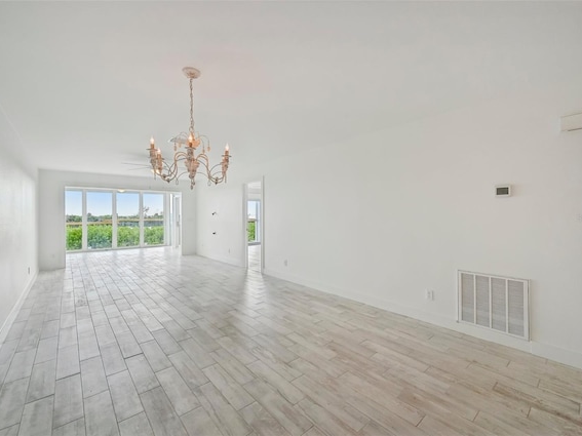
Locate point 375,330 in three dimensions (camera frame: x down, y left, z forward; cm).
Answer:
(131, -97, 301)

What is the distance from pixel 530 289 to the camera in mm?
2581

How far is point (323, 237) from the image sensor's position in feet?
15.0

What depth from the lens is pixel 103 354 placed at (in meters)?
2.44

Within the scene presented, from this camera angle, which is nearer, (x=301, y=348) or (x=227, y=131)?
(x=301, y=348)

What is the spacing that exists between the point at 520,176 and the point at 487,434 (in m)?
2.29

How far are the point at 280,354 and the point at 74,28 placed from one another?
3006mm

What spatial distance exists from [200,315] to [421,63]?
3670mm

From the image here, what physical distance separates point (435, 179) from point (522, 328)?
1.77 m

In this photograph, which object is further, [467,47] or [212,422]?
[467,47]

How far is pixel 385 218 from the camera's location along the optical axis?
3695 mm

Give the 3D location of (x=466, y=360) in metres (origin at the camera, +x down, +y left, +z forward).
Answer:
(1.32, -1.62, 2.42)

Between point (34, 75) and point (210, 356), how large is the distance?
2988 mm

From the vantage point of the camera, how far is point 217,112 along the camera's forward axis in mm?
3045

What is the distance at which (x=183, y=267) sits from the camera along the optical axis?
6.63 m

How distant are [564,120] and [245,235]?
5754 millimetres

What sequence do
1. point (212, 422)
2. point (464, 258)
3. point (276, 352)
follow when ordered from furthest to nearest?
point (464, 258) > point (276, 352) > point (212, 422)

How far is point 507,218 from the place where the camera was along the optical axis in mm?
2707

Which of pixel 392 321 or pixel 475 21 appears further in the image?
pixel 392 321

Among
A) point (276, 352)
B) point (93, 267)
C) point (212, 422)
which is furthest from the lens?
point (93, 267)

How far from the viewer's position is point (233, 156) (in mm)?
5204

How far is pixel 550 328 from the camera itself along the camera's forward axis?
2.48m

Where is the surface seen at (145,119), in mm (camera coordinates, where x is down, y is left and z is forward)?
(-1261, 1870, 3246)
